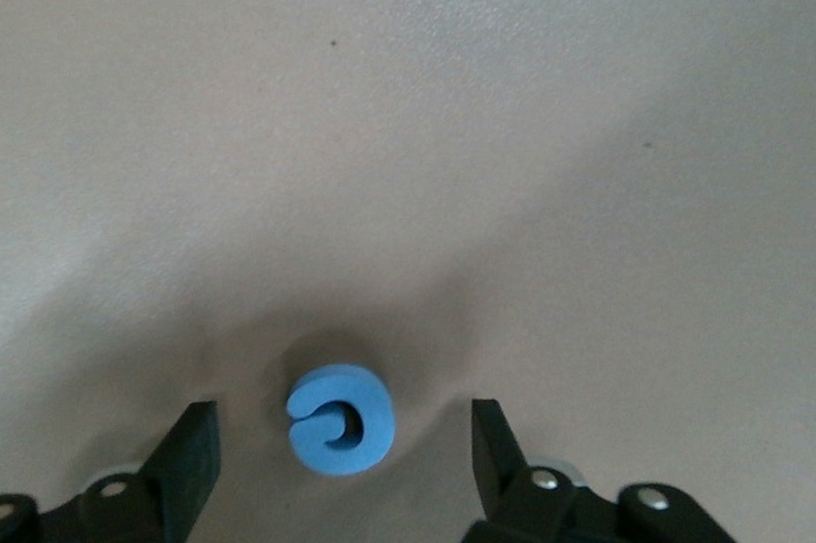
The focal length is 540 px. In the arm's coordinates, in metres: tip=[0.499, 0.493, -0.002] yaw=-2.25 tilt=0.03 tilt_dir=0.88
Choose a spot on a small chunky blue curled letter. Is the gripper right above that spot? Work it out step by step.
Small chunky blue curled letter: at (338, 404)
Going straight down, the gripper lands at: (344, 418)
Error right in the picture ~ -0.002 m
Error up in the picture ~ 0.005 m
Picture right, in the arm's axes = (cos(yaw), sin(yaw)) = (cos(-2.25), sin(-2.25)) = (-0.628, -0.778)
Picture up, in the arm's axes = (-sin(yaw), cos(yaw)) = (0.778, -0.628)
Move = error right * picture right + error up * picture up = -0.002 * (-0.628, -0.778) + 0.005 * (0.778, -0.628) = (0.005, -0.002) m
Goal = tip + move = (0.499, 0.493) + (0.005, -0.002) = (0.504, 0.491) m
Length of the move = sqrt(0.005**2 + (-0.002)**2) = 0.005 m
Lined up (within 0.02 m)? 0.005 < 0.02, so yes
